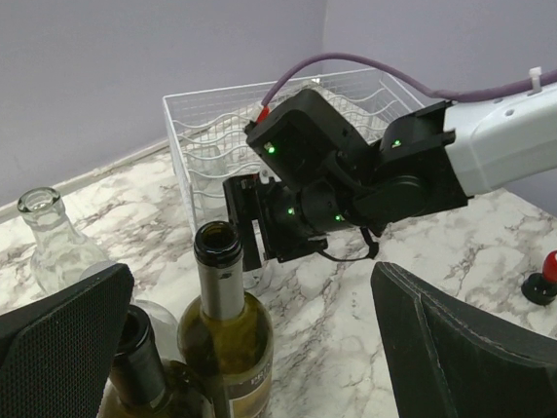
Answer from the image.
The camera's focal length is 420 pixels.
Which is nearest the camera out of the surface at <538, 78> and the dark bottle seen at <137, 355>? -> the dark bottle seen at <137, 355>
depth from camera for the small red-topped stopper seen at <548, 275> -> about 54.2 cm
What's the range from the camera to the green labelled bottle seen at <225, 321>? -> about 28.8 cm
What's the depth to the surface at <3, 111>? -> about 58.3 cm
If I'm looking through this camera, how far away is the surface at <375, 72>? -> about 89.1 cm
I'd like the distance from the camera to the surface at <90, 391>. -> about 11.1 cm
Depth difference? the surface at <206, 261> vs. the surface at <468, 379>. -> about 16.0 cm
